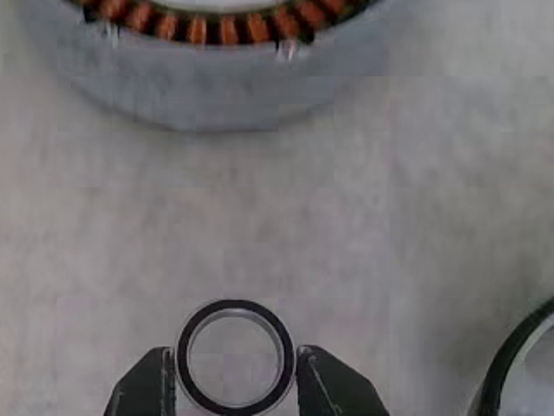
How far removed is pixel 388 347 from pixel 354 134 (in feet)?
0.163

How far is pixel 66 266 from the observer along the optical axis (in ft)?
0.441

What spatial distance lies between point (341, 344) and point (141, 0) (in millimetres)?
78

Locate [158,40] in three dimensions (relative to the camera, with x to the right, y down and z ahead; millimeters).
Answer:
(-22, -31, 126)

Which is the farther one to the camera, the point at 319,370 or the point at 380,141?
the point at 380,141

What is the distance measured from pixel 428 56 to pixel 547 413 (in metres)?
0.086

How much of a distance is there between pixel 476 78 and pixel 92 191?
0.308 ft

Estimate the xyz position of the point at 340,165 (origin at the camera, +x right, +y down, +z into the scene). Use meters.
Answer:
(0.013, -0.009, 0.156)

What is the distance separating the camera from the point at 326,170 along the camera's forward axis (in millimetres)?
155

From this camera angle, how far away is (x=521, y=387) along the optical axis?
13.4 cm

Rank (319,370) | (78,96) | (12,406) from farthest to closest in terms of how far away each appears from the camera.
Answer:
1. (78,96)
2. (12,406)
3. (319,370)

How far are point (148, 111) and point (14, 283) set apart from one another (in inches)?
1.75

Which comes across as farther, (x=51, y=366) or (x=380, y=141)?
(x=380, y=141)

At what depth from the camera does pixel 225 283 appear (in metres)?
0.140

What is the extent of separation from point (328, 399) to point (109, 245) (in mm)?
70

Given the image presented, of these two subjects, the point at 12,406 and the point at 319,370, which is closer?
the point at 319,370

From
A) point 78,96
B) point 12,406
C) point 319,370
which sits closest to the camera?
point 319,370

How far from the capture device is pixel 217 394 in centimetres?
12.7

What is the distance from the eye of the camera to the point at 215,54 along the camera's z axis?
0.127 metres

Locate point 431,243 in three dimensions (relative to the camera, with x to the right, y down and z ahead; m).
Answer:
(0.032, 0.008, 0.150)

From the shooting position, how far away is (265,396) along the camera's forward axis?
0.416 feet

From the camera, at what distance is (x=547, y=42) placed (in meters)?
0.181

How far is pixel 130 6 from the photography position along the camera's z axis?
0.135 meters
